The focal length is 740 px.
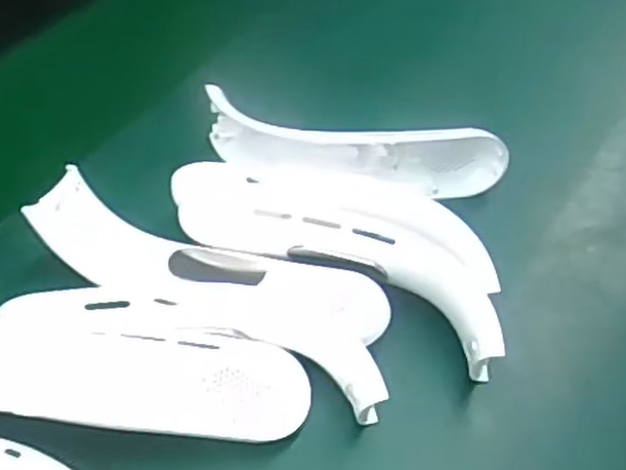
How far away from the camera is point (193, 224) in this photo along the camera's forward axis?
1.436 ft

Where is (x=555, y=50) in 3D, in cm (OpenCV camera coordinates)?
(20.5, -15.5, 61.1)

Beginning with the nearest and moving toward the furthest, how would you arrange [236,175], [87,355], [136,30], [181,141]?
[87,355] → [236,175] → [181,141] → [136,30]

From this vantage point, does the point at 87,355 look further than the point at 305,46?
No

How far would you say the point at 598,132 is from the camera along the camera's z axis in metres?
0.537

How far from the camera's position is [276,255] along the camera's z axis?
437 mm

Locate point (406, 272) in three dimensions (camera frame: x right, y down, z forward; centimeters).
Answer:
(5.3, 2.1, 41.7)

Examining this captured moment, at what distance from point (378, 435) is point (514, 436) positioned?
7.2cm

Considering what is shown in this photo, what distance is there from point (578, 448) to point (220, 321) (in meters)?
0.199

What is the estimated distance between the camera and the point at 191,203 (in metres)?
0.436

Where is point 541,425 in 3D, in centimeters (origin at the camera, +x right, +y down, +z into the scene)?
(12.3, 10.1, 39.5)

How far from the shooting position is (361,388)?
0.375 m

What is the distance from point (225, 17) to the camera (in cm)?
61.8

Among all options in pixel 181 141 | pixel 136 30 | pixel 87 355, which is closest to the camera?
pixel 87 355

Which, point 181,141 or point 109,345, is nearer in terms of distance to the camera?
point 109,345

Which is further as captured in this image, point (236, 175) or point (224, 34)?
point (224, 34)

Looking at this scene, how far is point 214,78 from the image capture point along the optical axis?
1.878 ft

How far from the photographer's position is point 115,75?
55.2cm

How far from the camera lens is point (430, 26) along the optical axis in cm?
63.9

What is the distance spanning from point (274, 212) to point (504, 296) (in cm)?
15.0

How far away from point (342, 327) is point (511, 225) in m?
0.156

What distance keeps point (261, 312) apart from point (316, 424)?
6.5 centimetres

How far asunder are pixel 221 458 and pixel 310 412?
5.0 centimetres
